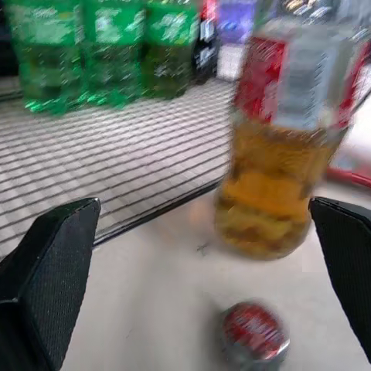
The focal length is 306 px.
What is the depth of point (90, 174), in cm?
21.5
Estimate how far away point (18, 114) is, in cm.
29.2
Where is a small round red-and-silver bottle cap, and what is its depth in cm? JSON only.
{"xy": [254, 335], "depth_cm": 11.9}
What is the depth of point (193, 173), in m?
0.22
